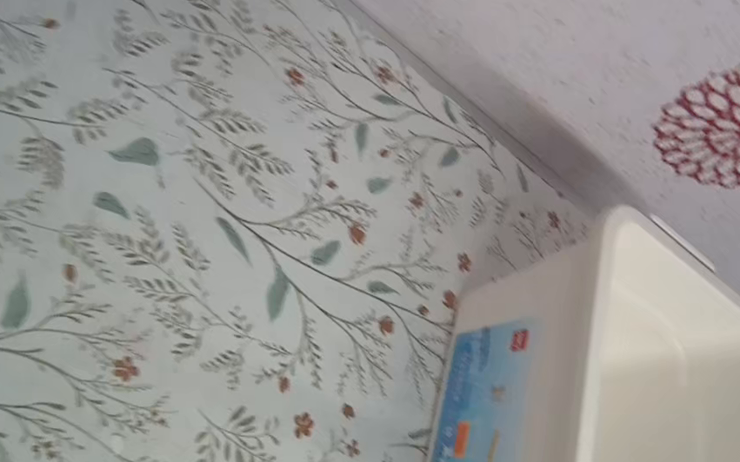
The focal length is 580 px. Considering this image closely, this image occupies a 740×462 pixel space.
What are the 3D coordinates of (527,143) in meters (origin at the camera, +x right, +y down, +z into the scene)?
(0.169, -0.085, 0.634)

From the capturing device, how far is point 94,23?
16.08 inches

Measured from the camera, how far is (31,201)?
14.16 inches

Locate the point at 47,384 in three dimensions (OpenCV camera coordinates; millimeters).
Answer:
(-187, 85, 338)

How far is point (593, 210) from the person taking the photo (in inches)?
26.52

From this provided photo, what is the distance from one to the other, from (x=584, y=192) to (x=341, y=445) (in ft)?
1.34

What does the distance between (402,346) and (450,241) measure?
110mm

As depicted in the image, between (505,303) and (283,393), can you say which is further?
(505,303)

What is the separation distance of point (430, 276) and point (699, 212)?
0.38 meters

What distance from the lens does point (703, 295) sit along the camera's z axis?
0.45 m

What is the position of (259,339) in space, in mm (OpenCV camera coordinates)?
(-79, 75, 415)

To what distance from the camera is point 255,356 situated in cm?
41.0

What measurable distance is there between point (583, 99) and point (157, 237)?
16.82 inches

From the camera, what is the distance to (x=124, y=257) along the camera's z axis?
1.247 feet

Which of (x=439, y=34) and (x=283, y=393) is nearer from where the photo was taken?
(x=283, y=393)

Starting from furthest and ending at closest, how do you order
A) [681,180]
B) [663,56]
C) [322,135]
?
[681,180] > [663,56] > [322,135]

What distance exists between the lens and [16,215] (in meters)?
0.35

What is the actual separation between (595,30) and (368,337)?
322 millimetres

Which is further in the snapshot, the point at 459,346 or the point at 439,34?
the point at 439,34

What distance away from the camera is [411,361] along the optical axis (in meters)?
0.48

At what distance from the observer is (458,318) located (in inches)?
20.28

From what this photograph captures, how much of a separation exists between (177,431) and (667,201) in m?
0.59

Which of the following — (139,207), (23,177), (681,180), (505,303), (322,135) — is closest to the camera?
(23,177)
